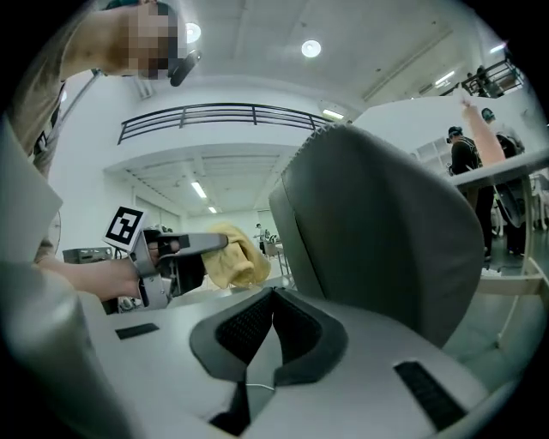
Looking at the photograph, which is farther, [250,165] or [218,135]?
[250,165]

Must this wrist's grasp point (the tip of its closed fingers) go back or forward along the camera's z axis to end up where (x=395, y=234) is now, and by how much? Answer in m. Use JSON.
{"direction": "back", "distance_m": 0.019}

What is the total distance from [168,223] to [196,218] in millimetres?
1824

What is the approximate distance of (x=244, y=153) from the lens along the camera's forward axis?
9.147 feet

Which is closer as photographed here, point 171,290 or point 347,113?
point 171,290

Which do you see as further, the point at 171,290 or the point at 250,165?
the point at 250,165

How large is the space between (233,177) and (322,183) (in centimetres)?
403.1

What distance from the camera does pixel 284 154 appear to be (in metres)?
2.84

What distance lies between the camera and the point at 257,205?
6.84m

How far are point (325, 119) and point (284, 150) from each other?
208.1 cm

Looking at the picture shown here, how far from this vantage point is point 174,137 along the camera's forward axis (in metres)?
1.73

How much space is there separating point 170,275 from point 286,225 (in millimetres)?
242

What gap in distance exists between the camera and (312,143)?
0.13 m

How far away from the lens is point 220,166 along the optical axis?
310.6 centimetres

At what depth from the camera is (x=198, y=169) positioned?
9.150 feet

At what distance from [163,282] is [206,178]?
13.182 ft

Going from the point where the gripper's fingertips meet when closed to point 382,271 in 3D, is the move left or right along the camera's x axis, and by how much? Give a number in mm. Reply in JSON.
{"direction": "right", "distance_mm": 117}

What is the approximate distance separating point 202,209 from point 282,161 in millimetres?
5083

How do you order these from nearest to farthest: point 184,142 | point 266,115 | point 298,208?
point 298,208, point 184,142, point 266,115

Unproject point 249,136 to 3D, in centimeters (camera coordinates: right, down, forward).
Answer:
(-46.1, -158.5, 211.7)

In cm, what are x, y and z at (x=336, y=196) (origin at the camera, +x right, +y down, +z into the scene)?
(6.9, -2.8, 13.3)

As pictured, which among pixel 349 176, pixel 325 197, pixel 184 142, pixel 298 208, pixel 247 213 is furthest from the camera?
pixel 247 213

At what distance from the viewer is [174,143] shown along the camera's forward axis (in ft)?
5.67

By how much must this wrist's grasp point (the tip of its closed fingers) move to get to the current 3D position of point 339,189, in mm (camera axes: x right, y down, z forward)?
(76, -88, 20)

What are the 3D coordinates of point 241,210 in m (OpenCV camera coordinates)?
(-1.852, -0.676, 7.190)

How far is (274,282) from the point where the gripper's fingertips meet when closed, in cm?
199.5

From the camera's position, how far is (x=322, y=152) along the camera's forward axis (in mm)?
126
